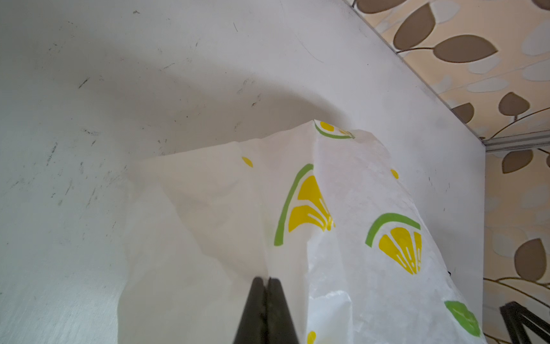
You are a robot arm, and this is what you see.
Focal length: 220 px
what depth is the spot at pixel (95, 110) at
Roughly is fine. The spot at pixel (95, 110) sits about 20 cm away.
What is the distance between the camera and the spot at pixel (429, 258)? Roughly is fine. Approximately 18 cm.
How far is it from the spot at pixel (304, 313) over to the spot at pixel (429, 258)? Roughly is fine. Estimated: 13 cm.
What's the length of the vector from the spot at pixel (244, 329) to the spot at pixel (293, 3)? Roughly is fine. Somewhere around 41 cm.
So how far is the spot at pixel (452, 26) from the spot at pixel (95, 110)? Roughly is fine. roughly 62 cm
